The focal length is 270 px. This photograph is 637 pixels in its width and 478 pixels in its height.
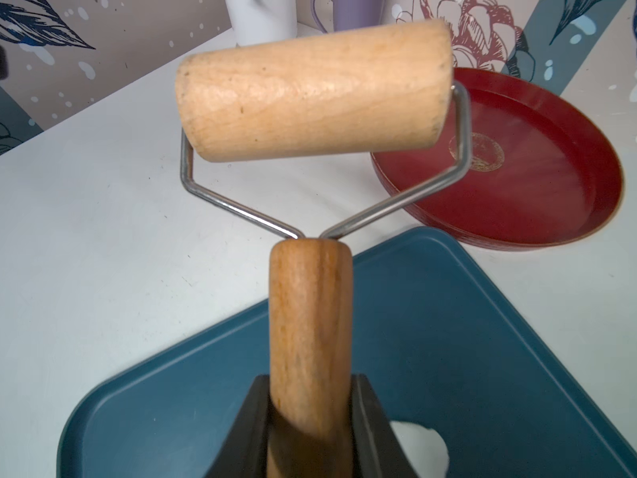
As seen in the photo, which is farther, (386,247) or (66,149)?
(66,149)

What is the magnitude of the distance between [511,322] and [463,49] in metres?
0.399

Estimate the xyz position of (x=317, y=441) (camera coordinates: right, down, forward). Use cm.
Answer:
(-0.1, 5.1, 7.3)

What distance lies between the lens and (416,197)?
96 mm

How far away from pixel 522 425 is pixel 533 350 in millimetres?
60

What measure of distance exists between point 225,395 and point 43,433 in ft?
0.482

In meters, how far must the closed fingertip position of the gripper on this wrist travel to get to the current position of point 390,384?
0.159

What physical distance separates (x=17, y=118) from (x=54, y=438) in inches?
18.02

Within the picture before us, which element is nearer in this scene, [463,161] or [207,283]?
[463,161]

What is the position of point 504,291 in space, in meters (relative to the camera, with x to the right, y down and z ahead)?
(0.186, 0.049, 0.275)

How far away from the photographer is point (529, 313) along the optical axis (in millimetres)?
264

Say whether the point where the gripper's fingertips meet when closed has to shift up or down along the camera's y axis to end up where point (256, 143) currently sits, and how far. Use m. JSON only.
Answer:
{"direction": "up", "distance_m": 0.082}

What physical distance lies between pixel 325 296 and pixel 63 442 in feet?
0.861

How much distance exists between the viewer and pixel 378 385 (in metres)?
0.227

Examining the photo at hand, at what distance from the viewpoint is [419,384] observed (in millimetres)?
228

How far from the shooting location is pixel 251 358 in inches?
9.27

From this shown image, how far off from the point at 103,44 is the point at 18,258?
37.0 cm

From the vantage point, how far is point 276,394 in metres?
0.079

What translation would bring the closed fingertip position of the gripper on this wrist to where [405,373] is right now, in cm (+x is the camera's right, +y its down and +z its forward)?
(7.6, 5.7, 13.7)

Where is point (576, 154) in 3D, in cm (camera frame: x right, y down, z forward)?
(34.5, -10.6, 36.6)

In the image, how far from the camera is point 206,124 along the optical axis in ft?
0.311

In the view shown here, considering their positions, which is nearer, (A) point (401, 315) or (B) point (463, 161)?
(B) point (463, 161)

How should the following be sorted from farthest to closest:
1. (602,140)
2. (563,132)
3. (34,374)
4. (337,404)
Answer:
(563,132) > (602,140) > (34,374) > (337,404)

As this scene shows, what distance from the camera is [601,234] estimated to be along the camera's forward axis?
0.309 meters

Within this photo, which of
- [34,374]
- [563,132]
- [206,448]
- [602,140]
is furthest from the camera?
[563,132]

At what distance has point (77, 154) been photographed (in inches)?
14.30

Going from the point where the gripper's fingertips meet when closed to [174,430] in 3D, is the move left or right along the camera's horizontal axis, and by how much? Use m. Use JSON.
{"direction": "left", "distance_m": 0.112}
